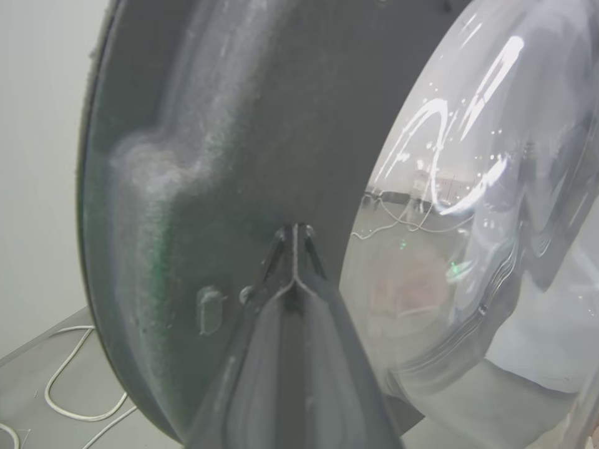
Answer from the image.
Which is at less depth: the spot at [78, 327] or the spot at [10, 392]?
[a] the spot at [10, 392]
[b] the spot at [78, 327]
=> [a]
Guess how far the spot at [70, 403] is from the lens.
[a] 43.4 centimetres
[b] 64.4 centimetres
=> [b]
Tell me how far into the scene the spot at [39, 383] sits, measured from the camera.
[a] 69.2 centimetres
[b] 114.2 centimetres
[c] 42.0 centimetres
[d] 188.3 centimetres
=> [a]
